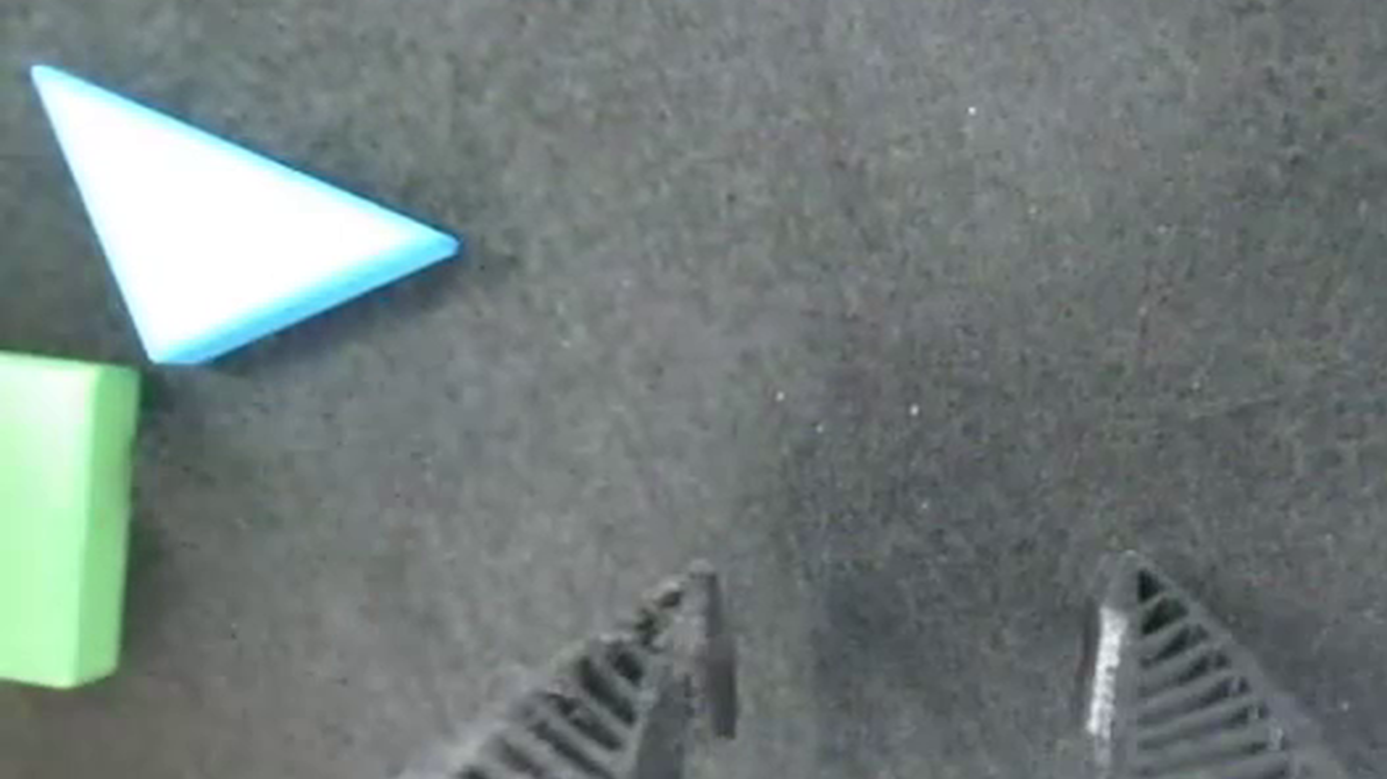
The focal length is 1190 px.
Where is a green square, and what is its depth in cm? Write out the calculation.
Position in the image: (59, 519)
Opposite edges: (69, 361), (69, 688)
Span in pixels = 688 − 361 = 327 px
Actual span ≈ 3.7 cm
Depth = focal length × actual span / span in pixels = 1190 × 3.7 / 327 = 13.5 cm
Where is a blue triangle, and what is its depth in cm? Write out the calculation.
Position in the image: (227, 243)
Opposite edges: (158, 365), (249, 149)
Span in pixels = √((249 − 158)² + (365 − 149)²) = 234 px
Actual span ≈ 2.5 cm
Depth = focal length × actual span / span in pixels = 1190 × 2.5 / 234 = 12.7 cm
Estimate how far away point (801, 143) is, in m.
0.132
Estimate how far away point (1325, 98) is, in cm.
12.8
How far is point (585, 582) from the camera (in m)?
0.137
